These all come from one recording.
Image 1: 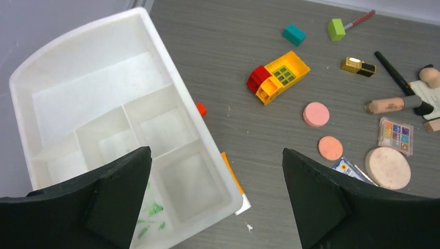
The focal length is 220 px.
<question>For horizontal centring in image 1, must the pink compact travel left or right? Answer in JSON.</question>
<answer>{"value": "left"}</answer>
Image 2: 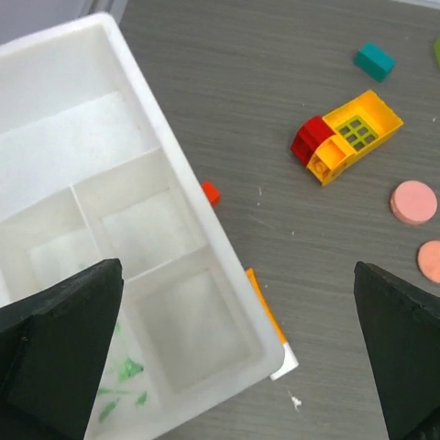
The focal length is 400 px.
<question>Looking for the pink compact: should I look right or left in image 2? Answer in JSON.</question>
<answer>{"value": "right"}</answer>
